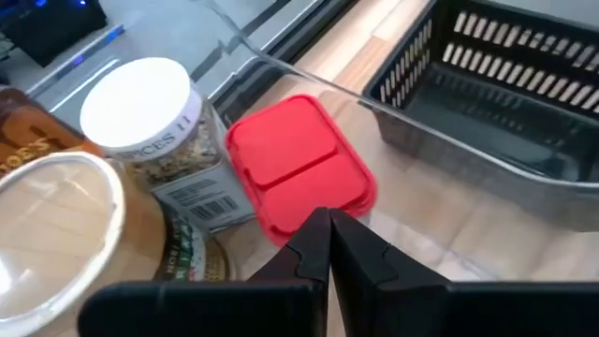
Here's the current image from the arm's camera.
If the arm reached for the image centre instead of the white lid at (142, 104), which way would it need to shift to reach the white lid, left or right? left
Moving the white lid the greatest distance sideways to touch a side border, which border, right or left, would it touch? right
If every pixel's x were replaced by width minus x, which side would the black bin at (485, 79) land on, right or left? left
